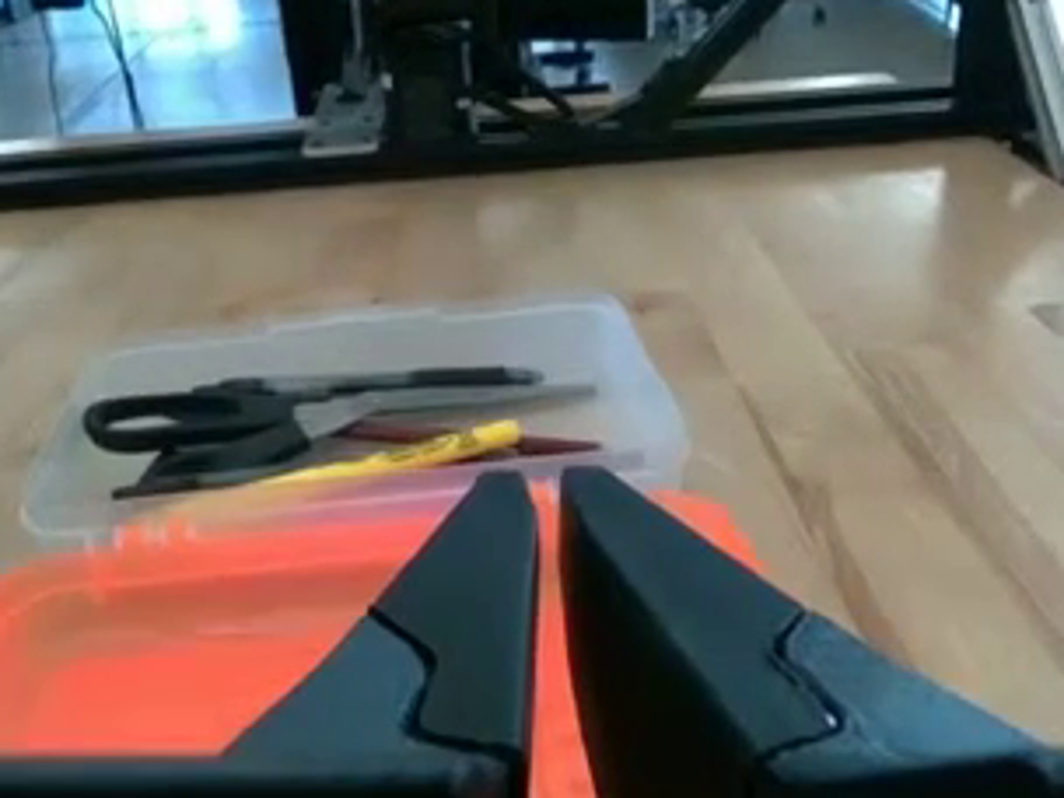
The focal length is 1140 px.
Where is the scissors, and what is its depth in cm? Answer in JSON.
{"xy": [236, 428], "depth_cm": 43.2}
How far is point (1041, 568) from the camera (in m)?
0.35
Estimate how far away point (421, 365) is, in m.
0.47
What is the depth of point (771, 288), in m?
0.55
